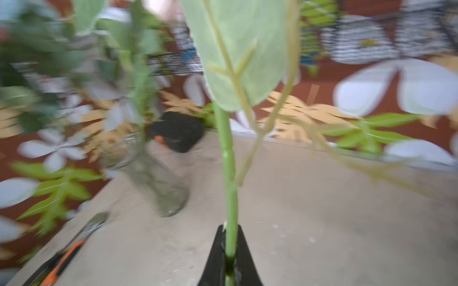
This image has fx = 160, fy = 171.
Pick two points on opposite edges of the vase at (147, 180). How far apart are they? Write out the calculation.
Real size ~ 22.5 cm
Opposite edges: (114, 144), (177, 212)
Apparent size = sqrt((177 - 114)**2 + (212 - 144)**2) = 93 px
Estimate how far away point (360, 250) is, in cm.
28.7
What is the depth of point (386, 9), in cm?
25.5
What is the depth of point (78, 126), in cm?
56.9
